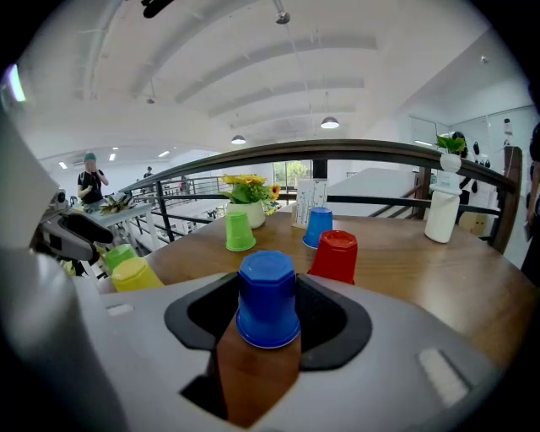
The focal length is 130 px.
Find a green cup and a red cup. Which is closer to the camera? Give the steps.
Green cup: at (240, 239), depth ≈ 26.9 cm
Red cup: at (334, 261), depth ≈ 13.2 cm
Comparison: 13.2 < 26.9
Closer to the camera: red cup
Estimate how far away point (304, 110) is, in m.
3.704
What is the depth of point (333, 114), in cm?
366.2
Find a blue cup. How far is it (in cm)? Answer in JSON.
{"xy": [267, 320], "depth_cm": 9.8}
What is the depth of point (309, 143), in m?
0.461
